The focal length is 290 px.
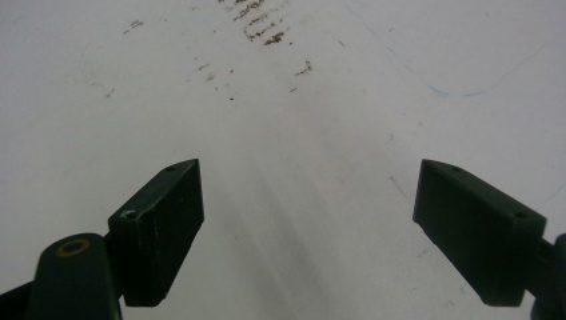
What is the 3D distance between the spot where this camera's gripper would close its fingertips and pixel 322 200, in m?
0.062

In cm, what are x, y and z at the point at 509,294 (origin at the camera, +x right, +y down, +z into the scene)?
(5.6, 3.3, 7.1)

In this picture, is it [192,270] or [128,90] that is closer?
[192,270]

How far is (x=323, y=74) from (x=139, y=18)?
0.143 metres

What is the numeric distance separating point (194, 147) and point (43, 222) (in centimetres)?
9.6

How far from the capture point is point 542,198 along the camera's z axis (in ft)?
0.554

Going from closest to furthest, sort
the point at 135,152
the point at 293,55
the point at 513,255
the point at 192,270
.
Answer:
1. the point at 513,255
2. the point at 192,270
3. the point at 135,152
4. the point at 293,55

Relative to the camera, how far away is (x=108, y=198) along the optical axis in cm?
17.1

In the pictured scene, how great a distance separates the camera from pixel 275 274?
0.517 ft

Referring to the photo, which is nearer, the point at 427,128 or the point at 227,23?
the point at 427,128

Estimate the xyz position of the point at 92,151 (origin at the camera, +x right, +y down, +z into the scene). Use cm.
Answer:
(-11.9, -0.5, 18.1)

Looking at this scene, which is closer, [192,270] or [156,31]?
[192,270]

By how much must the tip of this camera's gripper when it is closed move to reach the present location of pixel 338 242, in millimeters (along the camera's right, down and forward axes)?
(22, 40, 50)

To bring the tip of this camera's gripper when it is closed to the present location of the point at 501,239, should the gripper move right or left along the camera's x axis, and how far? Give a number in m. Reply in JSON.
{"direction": "right", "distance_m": 0.043}

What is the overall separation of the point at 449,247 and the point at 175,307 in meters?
0.136

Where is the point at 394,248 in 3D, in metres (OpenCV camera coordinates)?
(0.062, 0.050, 0.161)

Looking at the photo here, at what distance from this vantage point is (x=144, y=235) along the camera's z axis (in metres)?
0.067

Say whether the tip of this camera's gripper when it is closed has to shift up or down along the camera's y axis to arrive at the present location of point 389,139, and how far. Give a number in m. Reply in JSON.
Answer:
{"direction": "up", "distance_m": 0.019}

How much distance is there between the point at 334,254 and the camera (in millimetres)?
160

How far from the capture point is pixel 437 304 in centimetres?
15.2

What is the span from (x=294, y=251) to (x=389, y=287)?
0.054m

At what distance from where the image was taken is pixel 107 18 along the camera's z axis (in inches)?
8.42

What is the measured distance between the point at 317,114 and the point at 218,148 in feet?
0.219

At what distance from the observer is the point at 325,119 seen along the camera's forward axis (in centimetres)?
18.7

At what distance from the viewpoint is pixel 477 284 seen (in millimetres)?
76

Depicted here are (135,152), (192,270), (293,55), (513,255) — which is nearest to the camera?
(513,255)

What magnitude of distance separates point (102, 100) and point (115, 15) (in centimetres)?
7.2
